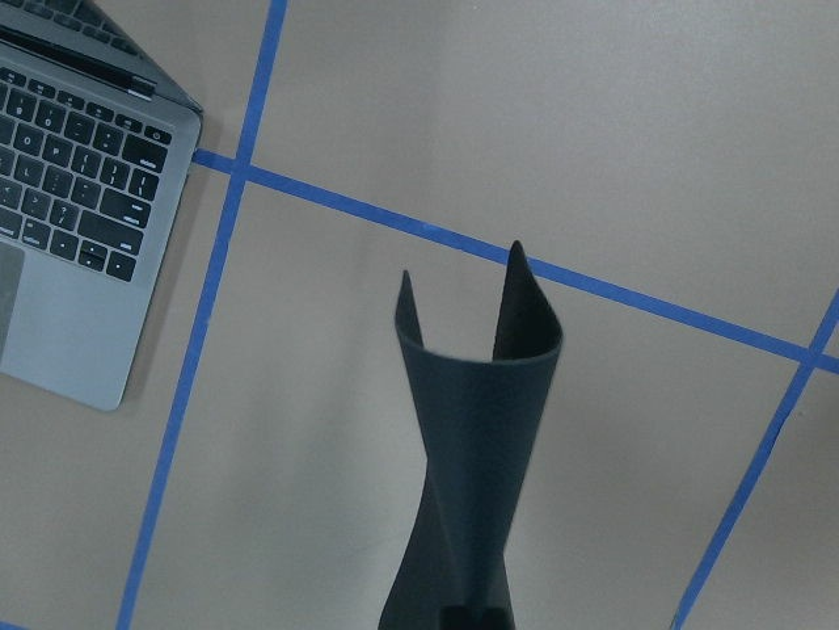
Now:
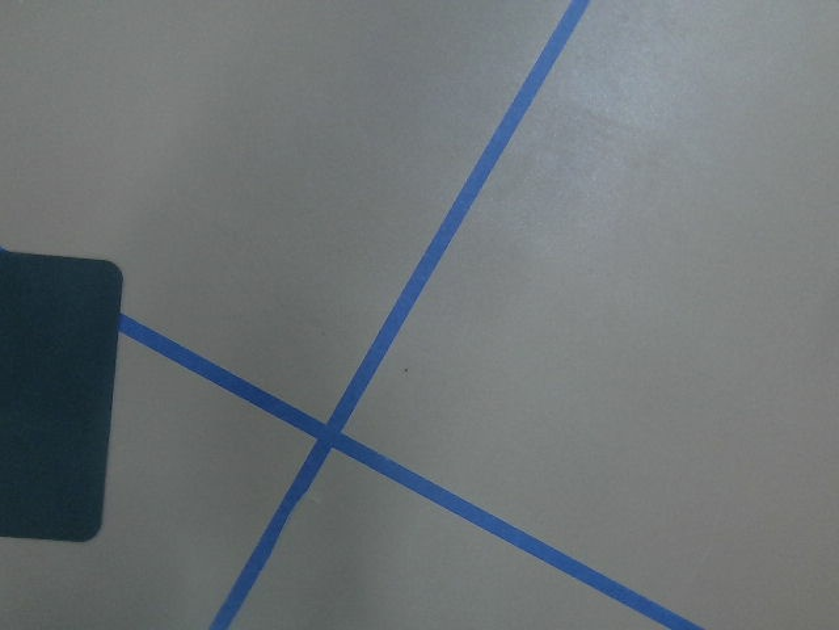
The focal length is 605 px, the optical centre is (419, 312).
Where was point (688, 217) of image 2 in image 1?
out of view
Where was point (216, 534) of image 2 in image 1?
[718, 453]
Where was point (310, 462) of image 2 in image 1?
[795, 383]
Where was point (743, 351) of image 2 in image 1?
out of view
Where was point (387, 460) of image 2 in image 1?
out of view
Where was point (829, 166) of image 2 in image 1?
out of view
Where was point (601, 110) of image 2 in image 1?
out of view
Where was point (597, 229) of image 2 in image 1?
out of view
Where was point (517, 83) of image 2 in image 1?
out of view
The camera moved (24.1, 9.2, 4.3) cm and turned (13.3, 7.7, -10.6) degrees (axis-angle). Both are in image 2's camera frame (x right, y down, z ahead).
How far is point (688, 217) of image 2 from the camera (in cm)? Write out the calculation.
In image 1: out of view, so can't triangulate
Estimated depth: about 38.2 cm
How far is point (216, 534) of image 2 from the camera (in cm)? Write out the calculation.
In image 1: (718, 453)
Lens distortion: small
Without the rotation = (718, 453) rotated by (-13.3, -7.7, 10.6) degrees = (601, 649)
Parallax in x = 601 - 216 = 385 px
Pixels from centre = 601 - 419 = 182 px
Depth = (focal length * move right - pixels from centre * move ahead) / parallax = (605 * 24.1 - 182 * 4.3) / 385 = (14580.5 - 782.6) / 385 = 13797.9 / 385 = 35.8 cm
